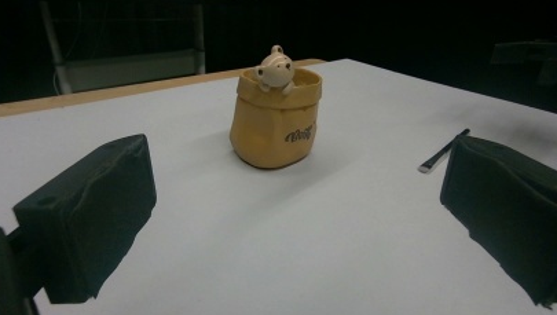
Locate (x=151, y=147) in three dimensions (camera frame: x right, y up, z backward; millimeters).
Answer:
(-126, 10, -297)

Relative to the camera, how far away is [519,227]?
66mm

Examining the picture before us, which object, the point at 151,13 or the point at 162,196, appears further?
the point at 151,13

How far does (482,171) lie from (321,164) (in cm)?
22.4

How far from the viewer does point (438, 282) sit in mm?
186

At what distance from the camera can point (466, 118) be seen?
1.464ft

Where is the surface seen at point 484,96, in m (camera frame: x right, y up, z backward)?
(0.380, 0.112, -0.549)

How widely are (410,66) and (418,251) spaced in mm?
939

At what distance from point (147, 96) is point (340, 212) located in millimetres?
317

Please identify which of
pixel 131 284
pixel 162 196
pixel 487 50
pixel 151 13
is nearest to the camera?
pixel 131 284

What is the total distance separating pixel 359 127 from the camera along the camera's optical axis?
38.7cm

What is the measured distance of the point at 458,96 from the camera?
537 millimetres

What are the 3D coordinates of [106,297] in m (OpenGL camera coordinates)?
(-0.092, -0.075, -0.159)

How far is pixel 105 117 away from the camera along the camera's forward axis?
34.4 centimetres

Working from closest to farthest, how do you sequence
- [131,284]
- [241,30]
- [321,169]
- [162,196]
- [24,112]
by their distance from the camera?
[131,284] < [162,196] < [321,169] < [24,112] < [241,30]

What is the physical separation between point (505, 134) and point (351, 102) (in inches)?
8.41

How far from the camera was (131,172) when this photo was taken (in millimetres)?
72

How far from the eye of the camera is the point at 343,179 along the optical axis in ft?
0.912

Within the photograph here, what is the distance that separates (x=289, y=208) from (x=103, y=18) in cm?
188.2

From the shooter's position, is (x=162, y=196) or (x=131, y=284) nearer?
(x=131, y=284)

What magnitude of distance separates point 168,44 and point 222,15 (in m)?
0.575

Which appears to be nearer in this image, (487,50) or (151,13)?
(487,50)

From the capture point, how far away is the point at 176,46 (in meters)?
1.895
